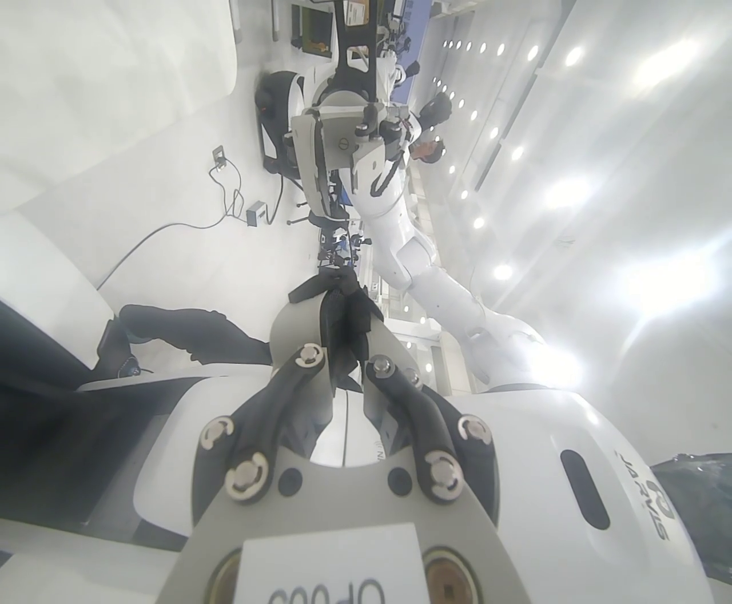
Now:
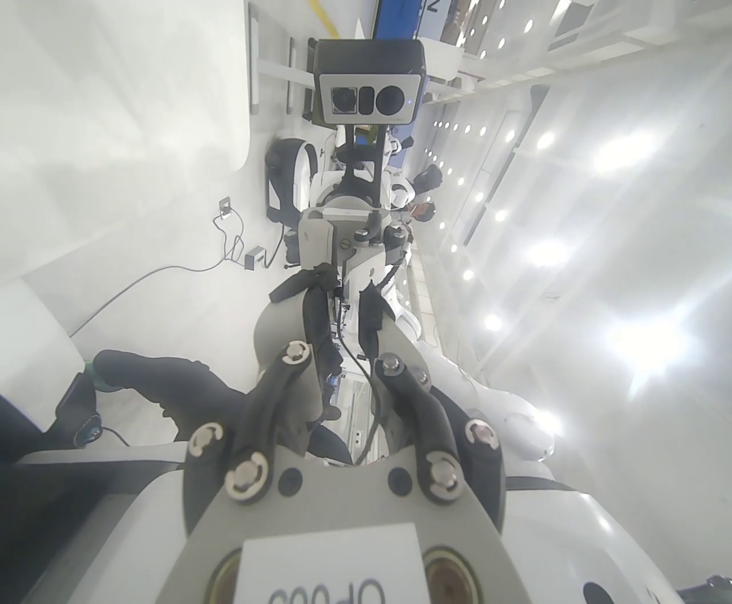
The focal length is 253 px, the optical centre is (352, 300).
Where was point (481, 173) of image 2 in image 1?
[497, 103]
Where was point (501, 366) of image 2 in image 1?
[509, 314]
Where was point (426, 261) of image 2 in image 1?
[435, 211]
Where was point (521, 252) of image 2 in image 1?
[537, 194]
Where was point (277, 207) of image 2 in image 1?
[273, 155]
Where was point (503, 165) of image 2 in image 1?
[523, 91]
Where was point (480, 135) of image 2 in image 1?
[497, 54]
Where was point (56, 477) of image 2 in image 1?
[111, 399]
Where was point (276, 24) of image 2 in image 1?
out of view
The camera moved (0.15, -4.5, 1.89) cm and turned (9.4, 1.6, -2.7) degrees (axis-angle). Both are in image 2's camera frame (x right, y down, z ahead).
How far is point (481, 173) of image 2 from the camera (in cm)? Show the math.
Match in image 1: (497, 103)
Lens distortion: small
Corrected for the turn = (497, 103) rotated by (-9.4, -1.6, 2.7) degrees = (481, 171)
Disparity in y = 171 - 173 = -2 px, too small to triangulate
Estimated depth ~ 587.0 cm
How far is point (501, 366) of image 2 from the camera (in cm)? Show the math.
Match in image 1: (509, 314)
Lens distortion: small
Corrected for the turn = (509, 314) rotated by (-9.4, -1.6, 2.7) degrees = (501, 363)
Disparity in y = 363 - 366 = -3 px, too small to triangulate
Estimated depth ~ 479.4 cm
